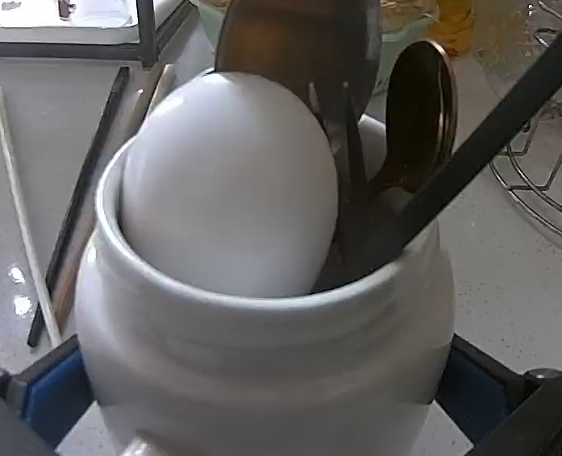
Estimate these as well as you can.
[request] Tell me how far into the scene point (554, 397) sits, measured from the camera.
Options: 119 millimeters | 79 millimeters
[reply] 79 millimeters
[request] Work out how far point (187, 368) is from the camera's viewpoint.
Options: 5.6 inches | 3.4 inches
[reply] 3.4 inches
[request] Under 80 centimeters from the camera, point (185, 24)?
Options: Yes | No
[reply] Yes
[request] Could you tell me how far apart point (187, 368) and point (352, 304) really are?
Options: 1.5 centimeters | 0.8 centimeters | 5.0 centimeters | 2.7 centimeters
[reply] 2.7 centimeters
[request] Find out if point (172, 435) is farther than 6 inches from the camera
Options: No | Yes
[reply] No
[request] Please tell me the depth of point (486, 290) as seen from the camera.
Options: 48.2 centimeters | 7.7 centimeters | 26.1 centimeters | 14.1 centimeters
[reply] 26.1 centimeters
